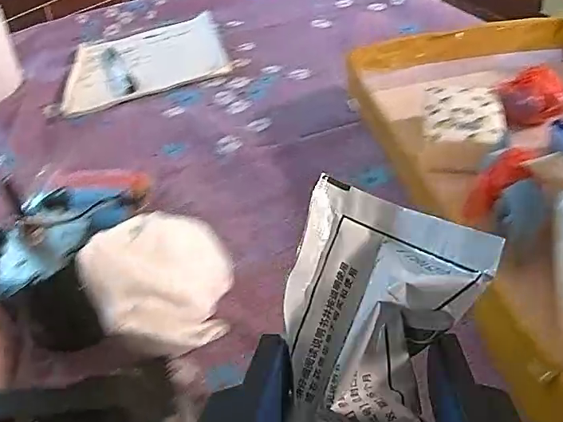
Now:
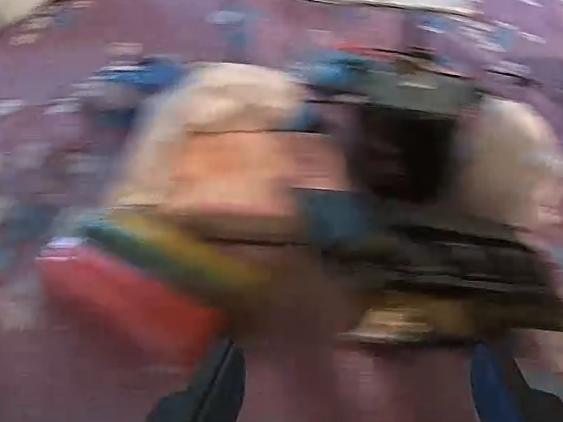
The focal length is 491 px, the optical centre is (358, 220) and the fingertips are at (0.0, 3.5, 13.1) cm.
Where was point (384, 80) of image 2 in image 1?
[8, 250]
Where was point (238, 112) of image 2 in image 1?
out of view
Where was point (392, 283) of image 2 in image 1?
out of view
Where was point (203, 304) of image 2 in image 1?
out of view
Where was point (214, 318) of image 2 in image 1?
out of view
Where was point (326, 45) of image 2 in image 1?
[51, 181]
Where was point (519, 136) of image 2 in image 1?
[116, 269]
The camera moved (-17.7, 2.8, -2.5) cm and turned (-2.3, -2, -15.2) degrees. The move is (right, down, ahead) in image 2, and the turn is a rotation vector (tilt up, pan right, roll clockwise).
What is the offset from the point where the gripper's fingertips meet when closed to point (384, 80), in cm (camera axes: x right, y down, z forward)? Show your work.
Same point in image 1: (8, 250)
Lens distortion: too large to triangulate
Depth by eye ≈ 23.1 cm
Right of the camera ≈ 1.3 cm
Down from the camera ≈ -6.8 cm
From the fingertips = (right, down, depth) - fingertips = (1.3, -6.8, 23.1) - (0.0, 3.5, 13.1) = (1.3, -10.3, 10.0) cm
Would the fingertips close on that exact spot? no
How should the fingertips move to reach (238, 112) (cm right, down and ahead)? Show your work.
Same point in image 1: out of view, so can't triangulate
Depth by eye ≈ 21.1 cm
Right of the camera ≈ -5.4 cm
Down from the camera ≈ -4.8 cm
From the fingertips = (right, down, depth) - fingertips = (-5.4, -4.8, 21.1) - (0.0, 3.5, 13.1) = (-5.4, -8.3, 8.0) cm
Would the fingertips close on that exact spot? no
